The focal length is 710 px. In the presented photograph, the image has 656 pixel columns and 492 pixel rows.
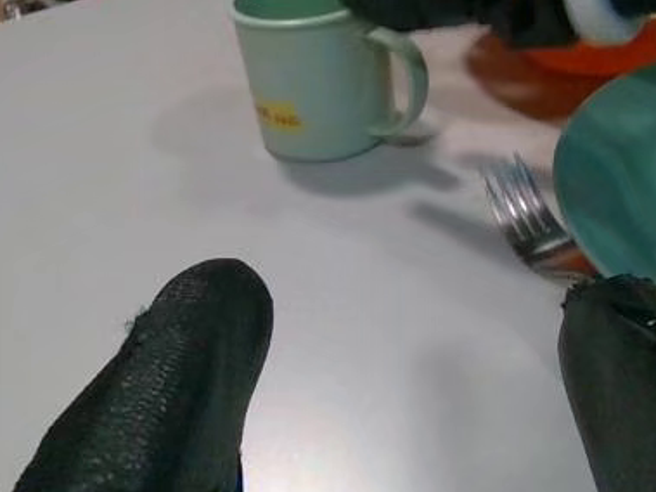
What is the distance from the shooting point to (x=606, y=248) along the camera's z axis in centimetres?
24.6

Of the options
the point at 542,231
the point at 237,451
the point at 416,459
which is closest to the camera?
the point at 237,451

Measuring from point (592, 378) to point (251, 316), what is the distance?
4.4cm

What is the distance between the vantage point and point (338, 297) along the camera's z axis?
0.283 meters

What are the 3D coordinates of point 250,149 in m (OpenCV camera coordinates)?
(-0.042, -0.052, 0.379)

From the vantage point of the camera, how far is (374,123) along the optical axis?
0.353 m

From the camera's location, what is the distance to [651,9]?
0.206 m

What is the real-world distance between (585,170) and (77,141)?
0.285 m

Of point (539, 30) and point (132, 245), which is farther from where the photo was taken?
point (132, 245)

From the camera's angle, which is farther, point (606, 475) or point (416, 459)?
point (416, 459)

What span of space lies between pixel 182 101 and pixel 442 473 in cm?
29.5

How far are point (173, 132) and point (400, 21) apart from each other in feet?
0.563

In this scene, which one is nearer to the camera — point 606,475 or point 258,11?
point 606,475

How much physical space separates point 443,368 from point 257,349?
16.2 centimetres

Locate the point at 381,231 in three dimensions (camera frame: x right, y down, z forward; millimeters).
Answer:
(24, -7, 311)

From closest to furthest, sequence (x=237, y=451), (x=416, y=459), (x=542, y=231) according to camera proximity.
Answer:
(x=237, y=451) < (x=416, y=459) < (x=542, y=231)

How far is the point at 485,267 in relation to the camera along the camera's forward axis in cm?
28.1

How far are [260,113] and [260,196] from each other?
45 millimetres

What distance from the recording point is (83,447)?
2.41 inches

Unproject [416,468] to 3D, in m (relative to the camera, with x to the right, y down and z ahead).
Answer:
(0.028, 0.070, 0.220)

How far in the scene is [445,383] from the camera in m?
0.242

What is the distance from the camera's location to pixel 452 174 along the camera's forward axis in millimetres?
334

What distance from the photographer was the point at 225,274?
0.090 meters
